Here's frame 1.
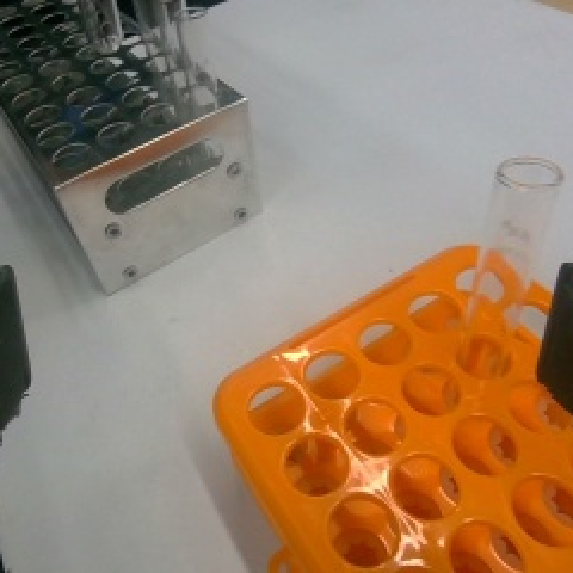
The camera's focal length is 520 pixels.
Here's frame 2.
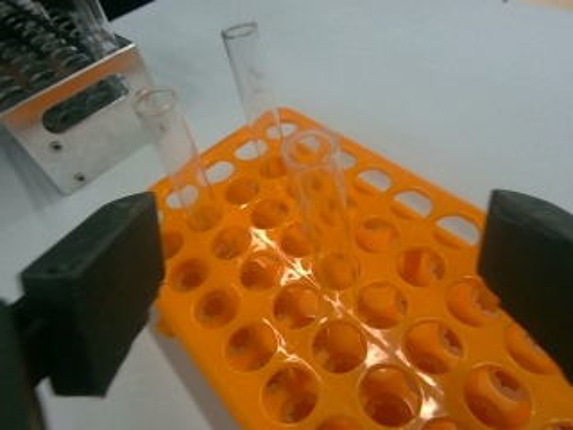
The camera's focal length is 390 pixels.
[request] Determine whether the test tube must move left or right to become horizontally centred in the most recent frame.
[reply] right
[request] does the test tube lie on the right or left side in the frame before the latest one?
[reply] right
